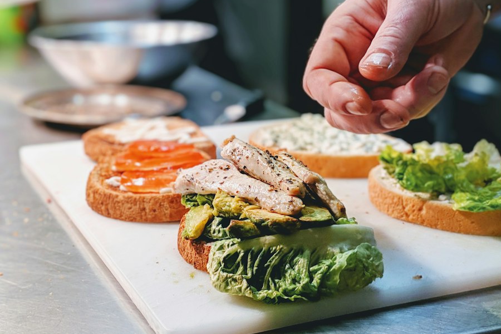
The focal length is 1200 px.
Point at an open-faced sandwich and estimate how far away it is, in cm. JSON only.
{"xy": [271, 228], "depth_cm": 73.3}
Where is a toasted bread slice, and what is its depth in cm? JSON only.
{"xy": [320, 156], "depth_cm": 94.7}
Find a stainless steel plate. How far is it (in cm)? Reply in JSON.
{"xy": [101, 103], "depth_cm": 120.2}
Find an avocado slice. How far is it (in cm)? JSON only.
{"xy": [271, 220], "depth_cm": 73.0}
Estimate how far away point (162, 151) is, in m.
0.909
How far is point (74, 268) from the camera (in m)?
0.802
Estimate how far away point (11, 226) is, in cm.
87.6
